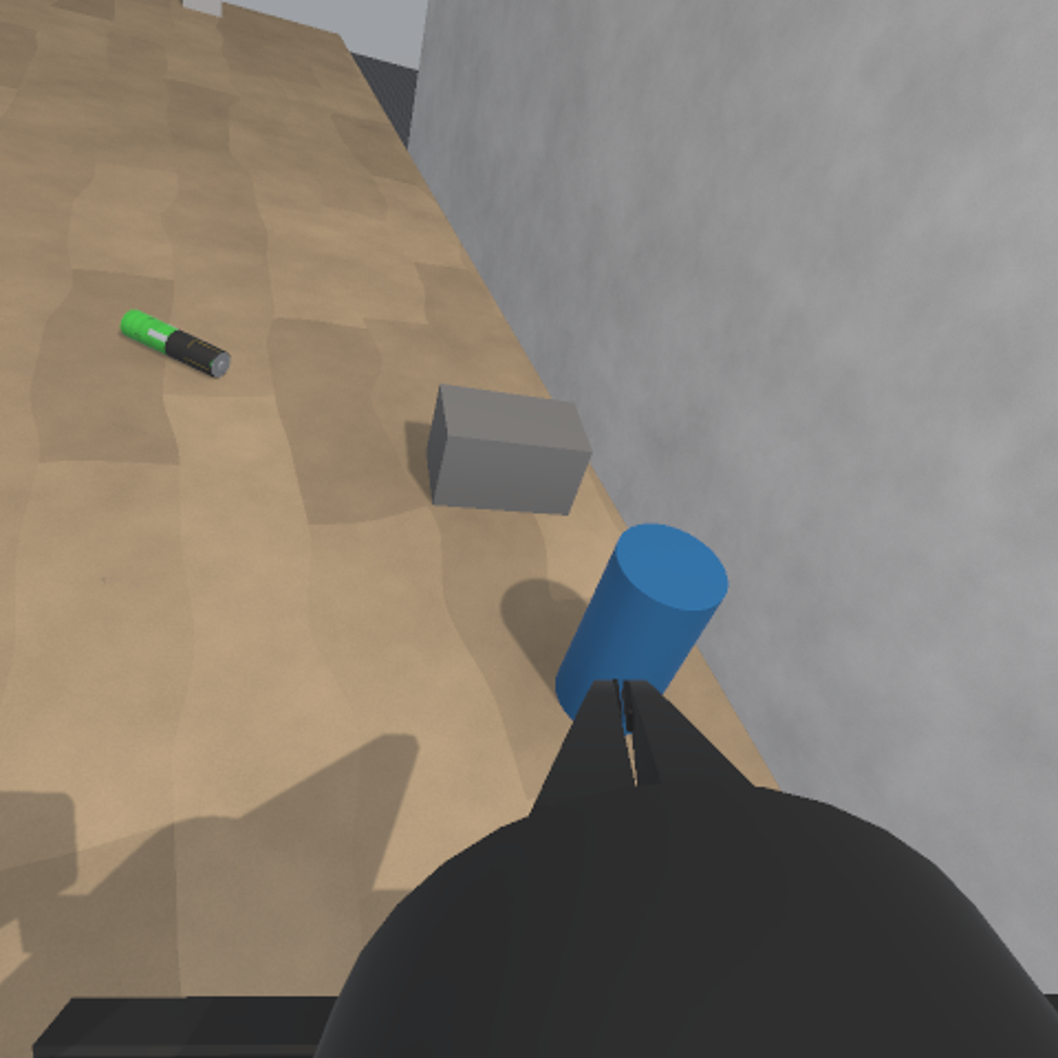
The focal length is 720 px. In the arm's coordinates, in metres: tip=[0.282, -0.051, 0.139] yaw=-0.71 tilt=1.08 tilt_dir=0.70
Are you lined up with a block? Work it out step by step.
Block: pixel (505, 452)
Spot straight below the gripper: (502, 898)
Gap right in the image: about -0.022 m
Gap up in the image: about 0.178 m
Image right, in the arm's axes = (cos(yaw), sin(yaw)) = (cos(-0.71), sin(-0.71)) = (0.758, -0.652)
Image up, in the arm's axes = (-sin(yaw), cos(yaw)) = (0.652, 0.758)
Move = gap right * image right + gap up * image up = -0.022 * (0.758, -0.652) + 0.178 * (0.652, 0.758) = (0.099, 0.149) m
Goal = tip + move = (0.282, -0.051) + (0.099, 0.149) = (0.381, 0.098) m
Distance to move = sqrt(0.099^2 + 0.149^2) = 0.179 m
Lined up (within 0.02 m)? 0.179 >= 0.02, so no
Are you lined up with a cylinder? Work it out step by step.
Cylinder: pixel (642, 613)
Spot straight below the gripper: (502, 898)
Gap right in the image: about 0.025 m
Gap up in the image: about 0.065 m
Image right, in the arm's axes = (cos(yaw), sin(yaw)) = (cos(-0.71), sin(-0.71)) = (0.758, -0.652)
Image up, in the arm's axes = (-sin(yaw), cos(yaw)) = (0.652, 0.758)
Move = gap right * image right + gap up * image up = 0.025 * (0.758, -0.652) + 0.065 * (0.652, 0.758) = (0.061, 0.033) m
Goal = tip + move = (0.282, -0.051) + (0.061, 0.033) = (0.343, -0.018) m
Distance to move = sqrt(0.061^2 + 0.033^2) = 0.069 m
Lined up (within 0.02 m)? 0.069 >= 0.02, so no
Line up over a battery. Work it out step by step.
Battery: pixel (175, 342)
Spot straight below the gripper: (502, 898)
Gap right in the image: about -0.184 m
Gap up in the image: about 0.232 m
Image right, in the arm's axes = (cos(yaw), sin(yaw)) = (cos(-0.71), sin(-0.71)) = (0.758, -0.652)
Image up, in the arm's axes = (-sin(yaw), cos(yaw)) = (0.652, 0.758)
Move = gap right * image right + gap up * image up = -0.184 * (0.758, -0.652) + 0.232 * (0.652, 0.758) = (0.012, 0.296) m
Goal = tip + move = (0.282, -0.051) + (0.012, 0.296) = (0.294, 0.245) m
Distance to move = sqrt(0.012^2 + 0.296^2) = 0.296 m
Lined up to begin with (within 0.02 m)? 0.296 >= 0.02, so no
